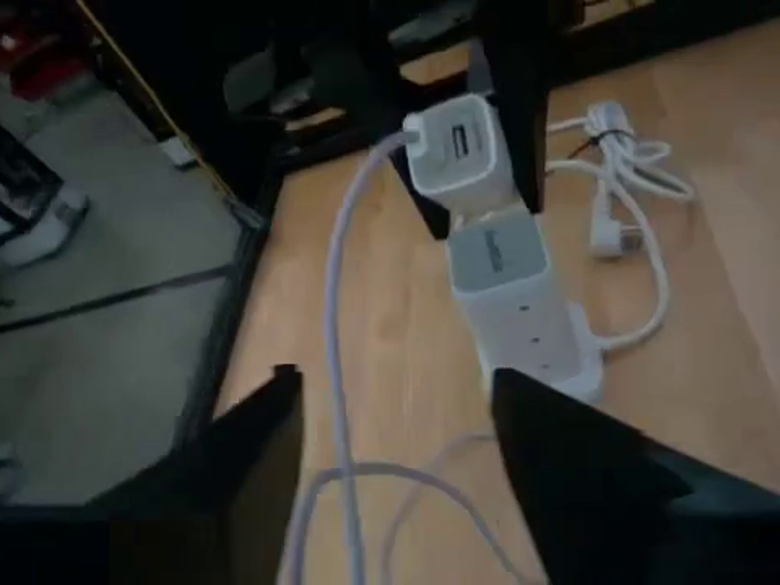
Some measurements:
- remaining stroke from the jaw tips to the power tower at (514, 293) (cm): 19.9
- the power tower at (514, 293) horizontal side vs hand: right
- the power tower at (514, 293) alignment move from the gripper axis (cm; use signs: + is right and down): [8.9, 4.9]
